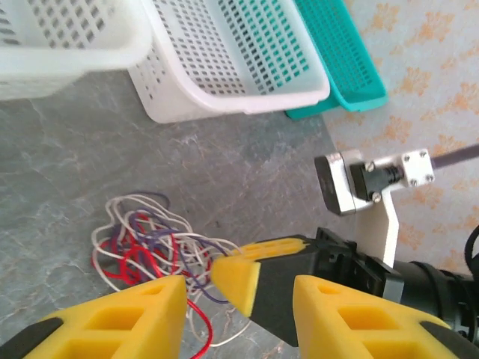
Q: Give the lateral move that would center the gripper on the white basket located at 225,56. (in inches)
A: 1 inch left.
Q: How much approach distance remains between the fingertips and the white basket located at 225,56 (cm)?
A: 40 centimetres.
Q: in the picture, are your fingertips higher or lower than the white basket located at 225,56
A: In the picture, the fingertips appear lower than the white basket located at 225,56.
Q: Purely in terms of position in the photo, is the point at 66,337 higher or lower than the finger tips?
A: In the photo, the point at 66,337 appears lower than the finger tips.
